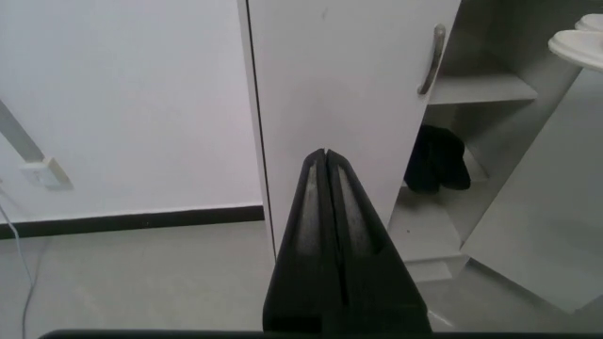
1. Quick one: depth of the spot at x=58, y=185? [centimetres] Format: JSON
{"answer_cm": 78.3}
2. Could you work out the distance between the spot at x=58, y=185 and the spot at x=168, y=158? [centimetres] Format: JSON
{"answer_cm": 29.1}
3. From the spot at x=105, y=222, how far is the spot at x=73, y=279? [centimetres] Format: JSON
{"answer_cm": 16.7}
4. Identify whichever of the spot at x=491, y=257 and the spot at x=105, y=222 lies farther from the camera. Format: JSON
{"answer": "spot at x=105, y=222"}
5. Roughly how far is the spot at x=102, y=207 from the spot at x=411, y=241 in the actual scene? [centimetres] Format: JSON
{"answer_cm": 85.7}
